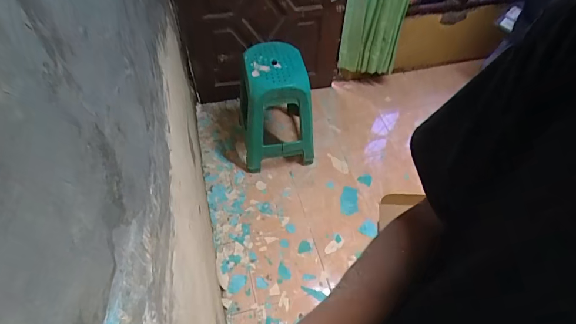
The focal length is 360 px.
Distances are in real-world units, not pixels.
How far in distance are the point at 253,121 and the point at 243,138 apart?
0.176 m

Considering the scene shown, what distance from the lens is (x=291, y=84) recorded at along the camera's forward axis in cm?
143.0

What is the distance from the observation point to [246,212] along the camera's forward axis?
1595mm

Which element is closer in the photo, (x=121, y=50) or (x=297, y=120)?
(x=121, y=50)

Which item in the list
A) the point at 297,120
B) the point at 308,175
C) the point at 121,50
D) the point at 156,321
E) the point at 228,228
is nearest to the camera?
the point at 156,321

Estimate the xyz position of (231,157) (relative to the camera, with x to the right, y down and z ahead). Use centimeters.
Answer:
(-26.9, -2.1, 173.4)

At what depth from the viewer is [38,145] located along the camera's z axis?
0.242 metres

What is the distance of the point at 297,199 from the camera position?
1.646 metres

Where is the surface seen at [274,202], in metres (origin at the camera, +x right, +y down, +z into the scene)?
(-0.062, 0.180, 1.621)

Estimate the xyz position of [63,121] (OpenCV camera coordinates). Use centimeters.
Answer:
(-17.7, -3.2, 28.6)

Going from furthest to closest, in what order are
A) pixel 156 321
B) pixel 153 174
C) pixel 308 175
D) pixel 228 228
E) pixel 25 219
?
pixel 308 175 → pixel 228 228 → pixel 153 174 → pixel 156 321 → pixel 25 219

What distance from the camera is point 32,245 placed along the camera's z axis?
21.0 centimetres

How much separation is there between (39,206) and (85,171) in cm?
8.9

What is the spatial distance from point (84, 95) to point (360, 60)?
6.388 feet

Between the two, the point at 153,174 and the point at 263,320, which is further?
the point at 263,320

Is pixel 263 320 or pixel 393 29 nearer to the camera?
pixel 263 320

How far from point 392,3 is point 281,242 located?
4.578 feet

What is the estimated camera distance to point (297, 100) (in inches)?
57.64

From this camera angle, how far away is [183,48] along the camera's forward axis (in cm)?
161.6

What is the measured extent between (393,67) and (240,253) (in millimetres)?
1457

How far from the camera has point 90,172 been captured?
1.068 ft

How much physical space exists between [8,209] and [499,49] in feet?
6.834

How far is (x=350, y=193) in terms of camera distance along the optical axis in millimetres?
1689
